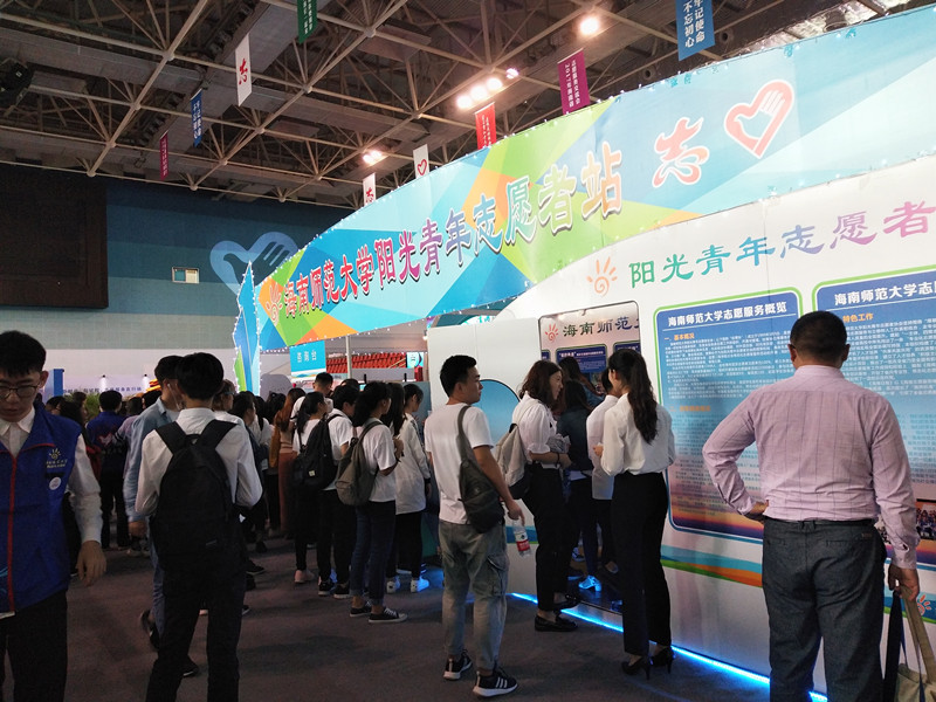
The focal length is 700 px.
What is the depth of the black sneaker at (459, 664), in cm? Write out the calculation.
Edge pixels: (461, 652), (461, 678)
Physical span across the view ≈ 14.4 cm
Span in the image = 678 - 652 = 26 px
Depth = focal length * physical span / span in the image = 700 * 14.4 / 26 = 387.7 cm
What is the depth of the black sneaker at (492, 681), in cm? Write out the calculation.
Edge pixels: (473, 692), (516, 681)
Physical span across the view ≈ 22.6 cm
Span in the image = sqrt((516 - 473)^2 + (692 - 681)^2) = 44 px
Depth = focal length * physical span / span in the image = 700 * 22.6 / 44 = 359.5 cm
